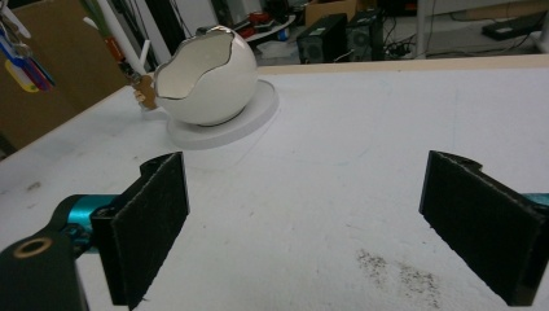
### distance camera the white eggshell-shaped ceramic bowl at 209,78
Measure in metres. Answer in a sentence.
From the lens, the white eggshell-shaped ceramic bowl at 209,78 is about 0.306 metres away.

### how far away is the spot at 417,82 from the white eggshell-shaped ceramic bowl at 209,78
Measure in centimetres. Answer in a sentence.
The segment joining the white eggshell-shaped ceramic bowl at 209,78 and the spot at 417,82 has a length of 25.6 centimetres.

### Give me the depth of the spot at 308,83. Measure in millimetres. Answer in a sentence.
The spot at 308,83 has a depth from the camera of 428 millimetres.

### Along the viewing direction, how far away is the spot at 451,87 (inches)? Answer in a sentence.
From the viewpoint of this photo, the spot at 451,87 is 12.8 inches away.

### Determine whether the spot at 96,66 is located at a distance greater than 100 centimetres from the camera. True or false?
True.

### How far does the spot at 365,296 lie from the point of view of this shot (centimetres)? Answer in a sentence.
The z-distance from the camera to the spot at 365,296 is 17.4 centimetres.

